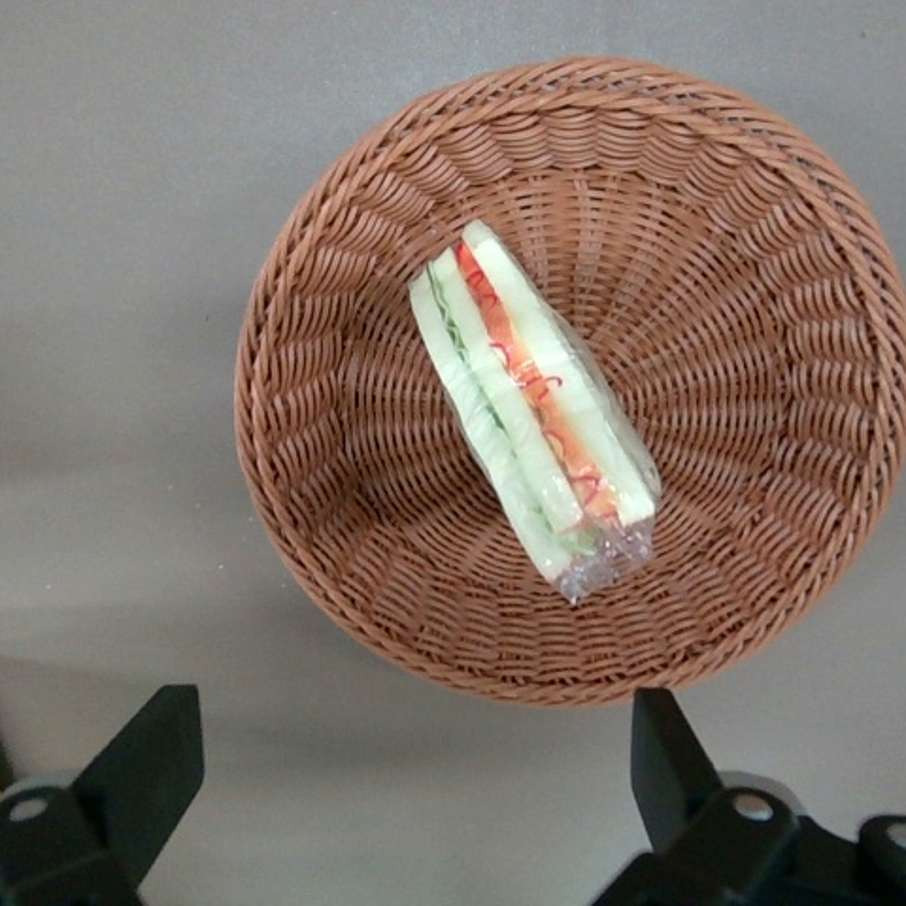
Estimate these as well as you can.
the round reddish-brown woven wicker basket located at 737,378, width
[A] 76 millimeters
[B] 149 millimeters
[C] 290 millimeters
C
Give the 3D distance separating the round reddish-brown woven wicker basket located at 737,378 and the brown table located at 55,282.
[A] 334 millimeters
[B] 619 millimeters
A
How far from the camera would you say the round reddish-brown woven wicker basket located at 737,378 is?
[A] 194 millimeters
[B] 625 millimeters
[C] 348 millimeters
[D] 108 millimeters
C
